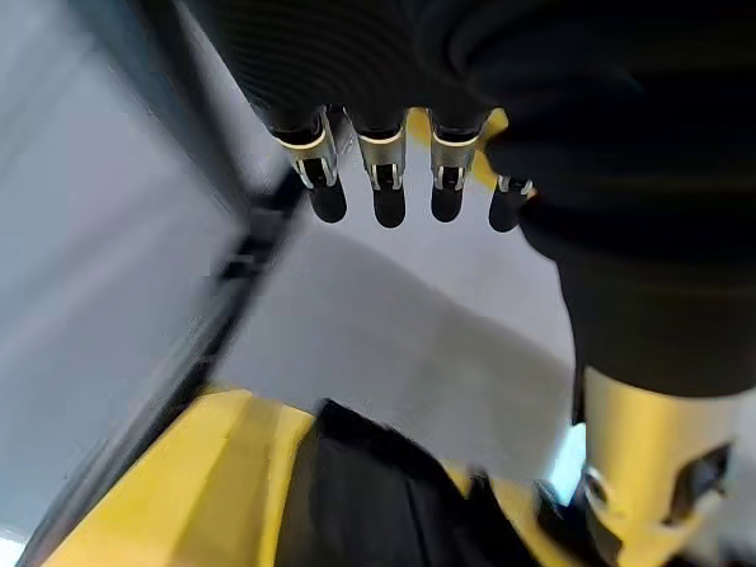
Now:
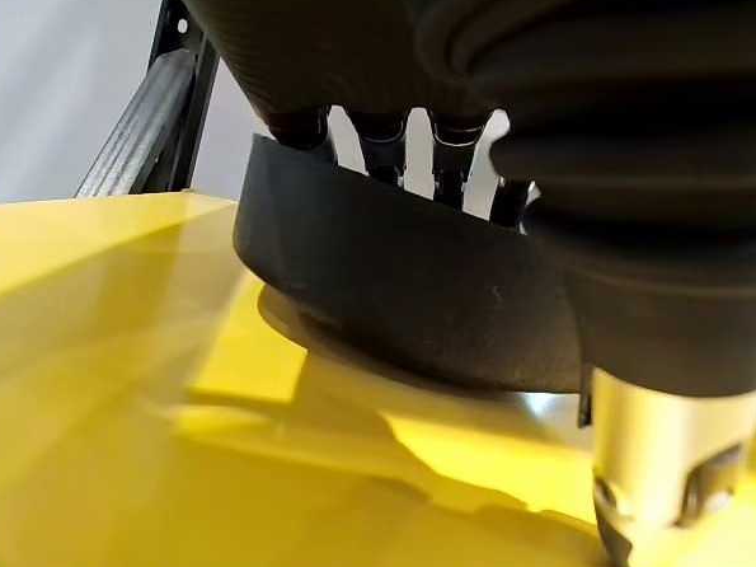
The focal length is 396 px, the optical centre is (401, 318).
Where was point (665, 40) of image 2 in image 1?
on the gripper
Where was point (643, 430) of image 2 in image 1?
on the gripper
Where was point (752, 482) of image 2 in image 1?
out of view
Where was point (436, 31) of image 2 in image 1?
on the gripper
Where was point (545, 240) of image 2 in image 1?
on the gripper
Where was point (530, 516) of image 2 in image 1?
out of view
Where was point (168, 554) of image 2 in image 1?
out of view
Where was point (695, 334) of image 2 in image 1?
on the gripper
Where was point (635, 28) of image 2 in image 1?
on the gripper
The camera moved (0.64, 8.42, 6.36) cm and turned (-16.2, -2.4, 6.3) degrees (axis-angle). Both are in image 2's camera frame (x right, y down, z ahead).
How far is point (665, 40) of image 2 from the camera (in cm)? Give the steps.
Same point in image 1: it moves with the camera, so can't triangulate
Depth ≈ 4.1 cm
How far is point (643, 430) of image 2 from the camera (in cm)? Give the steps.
Same point in image 1: it moves with the camera, so can't triangulate
Depth ≈ 6.5 cm
